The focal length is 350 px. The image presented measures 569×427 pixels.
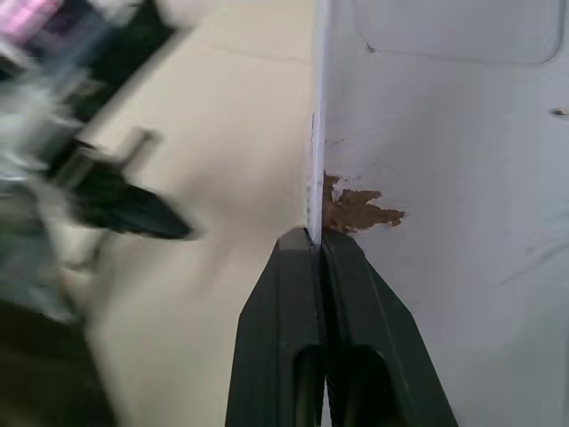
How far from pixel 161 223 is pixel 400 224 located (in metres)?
0.183

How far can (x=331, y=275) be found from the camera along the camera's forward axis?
7.1 centimetres

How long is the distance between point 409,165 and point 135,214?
19.5 centimetres

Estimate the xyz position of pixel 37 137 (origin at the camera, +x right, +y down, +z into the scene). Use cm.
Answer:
(-14.0, -4.4, 20.0)

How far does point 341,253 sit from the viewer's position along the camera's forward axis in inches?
3.02

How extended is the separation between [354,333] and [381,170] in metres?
0.076

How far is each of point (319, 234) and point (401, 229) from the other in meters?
0.047

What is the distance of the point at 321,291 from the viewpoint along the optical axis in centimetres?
7.5

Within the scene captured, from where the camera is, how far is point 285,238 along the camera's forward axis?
85 mm

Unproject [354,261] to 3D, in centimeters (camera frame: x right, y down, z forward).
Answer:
(1.6, 1.0, 7.5)

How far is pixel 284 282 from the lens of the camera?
6.9 cm

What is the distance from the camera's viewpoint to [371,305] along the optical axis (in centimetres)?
6.5

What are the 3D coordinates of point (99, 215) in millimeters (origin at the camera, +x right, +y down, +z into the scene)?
(-127, 2, 244)

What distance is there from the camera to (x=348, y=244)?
80 millimetres

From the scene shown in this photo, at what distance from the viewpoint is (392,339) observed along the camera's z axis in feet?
0.199

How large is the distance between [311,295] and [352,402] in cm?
2.0

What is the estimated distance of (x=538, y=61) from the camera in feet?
0.532
